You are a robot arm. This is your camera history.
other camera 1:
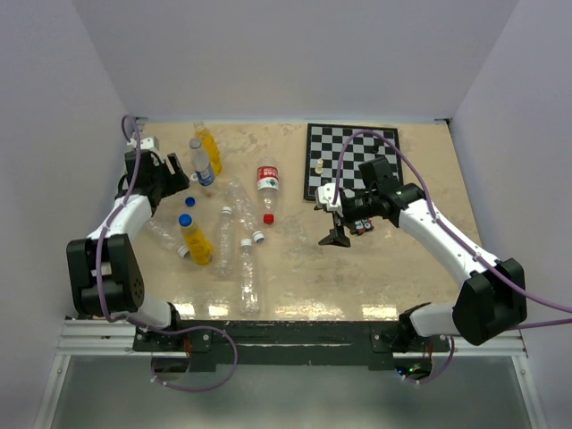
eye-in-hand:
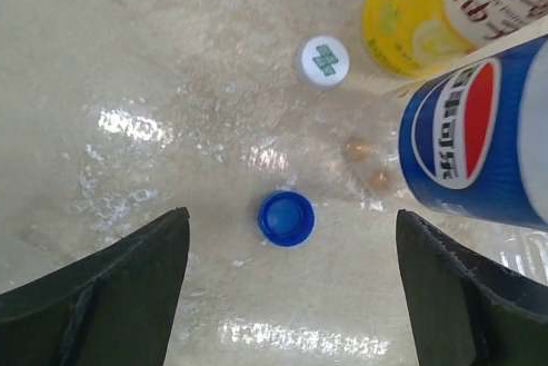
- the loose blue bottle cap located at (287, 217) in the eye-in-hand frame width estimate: 32 millimetres.
